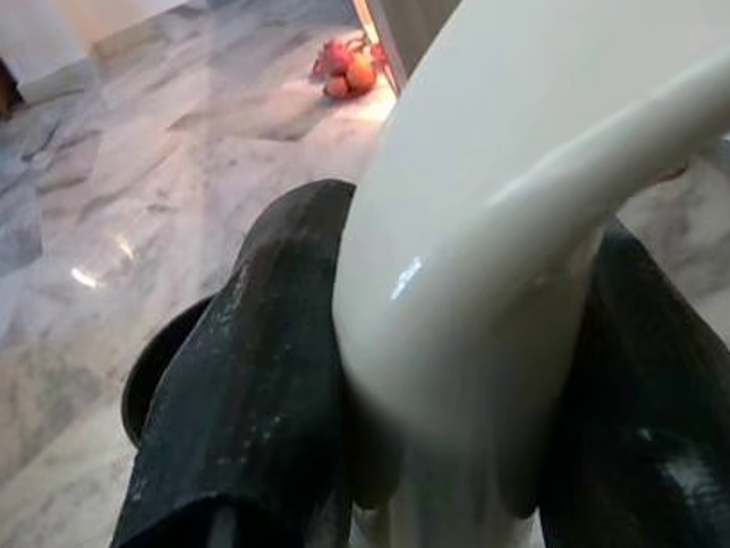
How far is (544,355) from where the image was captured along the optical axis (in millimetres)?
59

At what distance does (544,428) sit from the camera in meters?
0.065

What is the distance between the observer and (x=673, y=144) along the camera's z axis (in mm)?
63

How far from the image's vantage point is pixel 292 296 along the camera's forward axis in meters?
0.065

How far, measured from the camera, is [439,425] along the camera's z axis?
0.061 metres

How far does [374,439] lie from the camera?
0.065 meters

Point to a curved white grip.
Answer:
(573, 137)

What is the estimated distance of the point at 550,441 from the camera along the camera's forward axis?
67 millimetres

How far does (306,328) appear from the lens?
63mm
